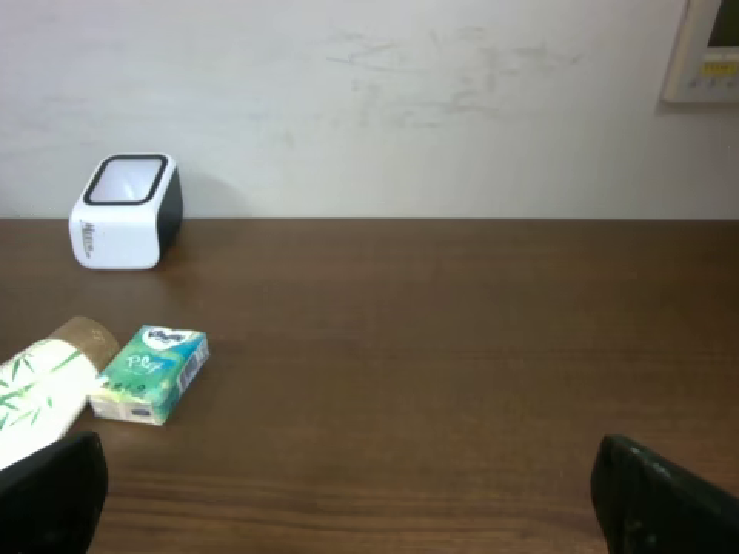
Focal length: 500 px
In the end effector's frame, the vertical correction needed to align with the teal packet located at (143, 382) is 0.13 m down.
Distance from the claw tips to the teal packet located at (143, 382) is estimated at 0.27 m.
